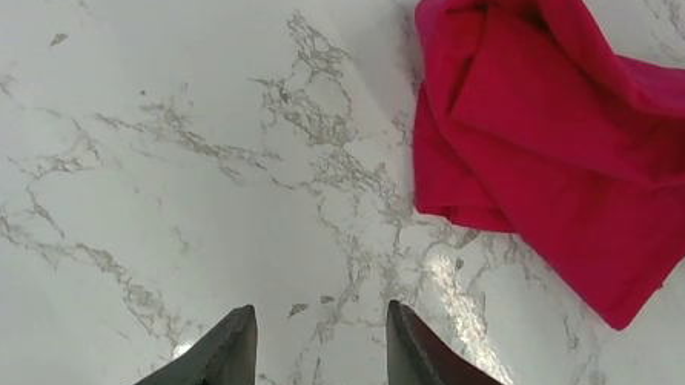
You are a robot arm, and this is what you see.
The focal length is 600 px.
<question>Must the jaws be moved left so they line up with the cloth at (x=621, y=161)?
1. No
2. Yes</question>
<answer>1</answer>
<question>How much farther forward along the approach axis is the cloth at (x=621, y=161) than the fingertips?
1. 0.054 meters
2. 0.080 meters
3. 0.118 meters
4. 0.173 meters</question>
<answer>4</answer>
